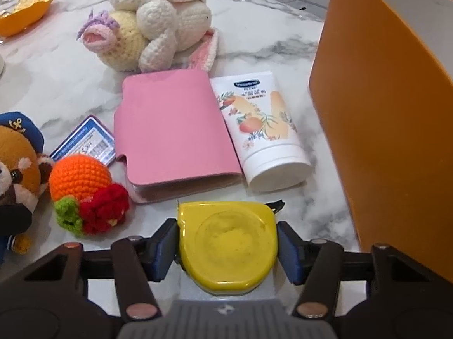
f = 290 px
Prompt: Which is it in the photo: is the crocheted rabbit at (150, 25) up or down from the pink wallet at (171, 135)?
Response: Up

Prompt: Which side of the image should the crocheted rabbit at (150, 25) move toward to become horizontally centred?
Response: Right

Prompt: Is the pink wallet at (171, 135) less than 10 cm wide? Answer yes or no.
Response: Yes

